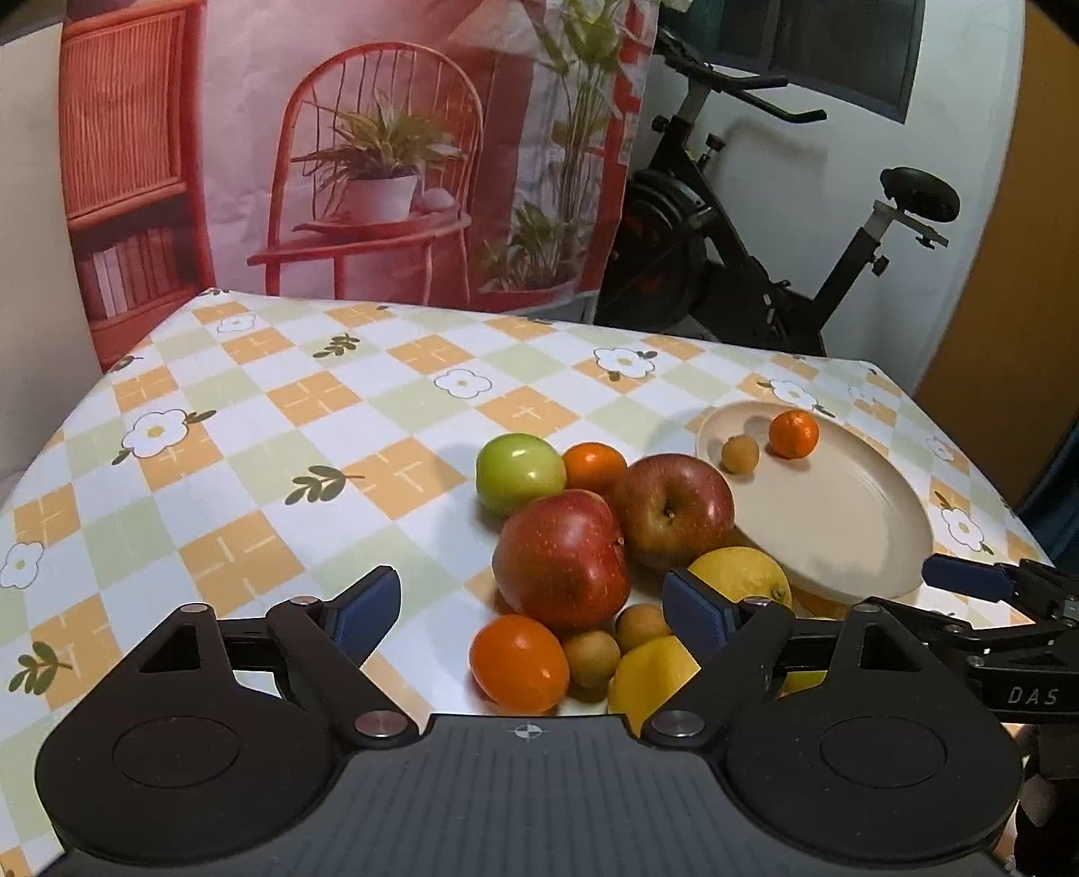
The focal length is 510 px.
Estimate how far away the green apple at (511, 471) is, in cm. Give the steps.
Actual size ≈ 4.7 cm
Endpoints: (476, 487), (557, 452)
Apparent size = √((557 - 476)² + (487 - 452)²) = 88 px
Depth = focal length · actual size / apparent size = 510 · 4.7 / 88 = 27.2 cm
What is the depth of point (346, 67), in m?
0.566
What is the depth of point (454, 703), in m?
0.192
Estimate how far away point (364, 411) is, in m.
0.338
